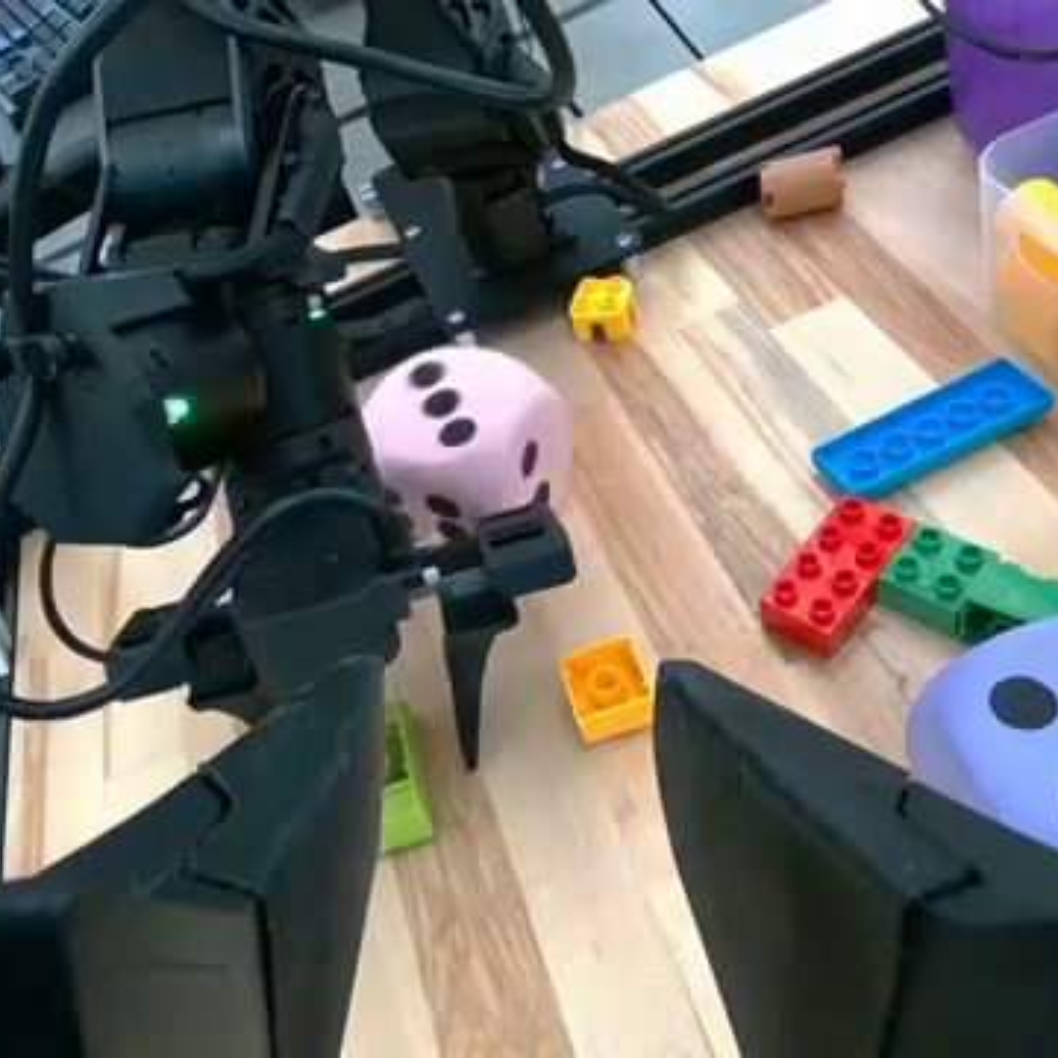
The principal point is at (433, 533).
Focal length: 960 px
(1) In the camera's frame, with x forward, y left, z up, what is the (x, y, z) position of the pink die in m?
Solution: [0.420, -0.014, 0.049]
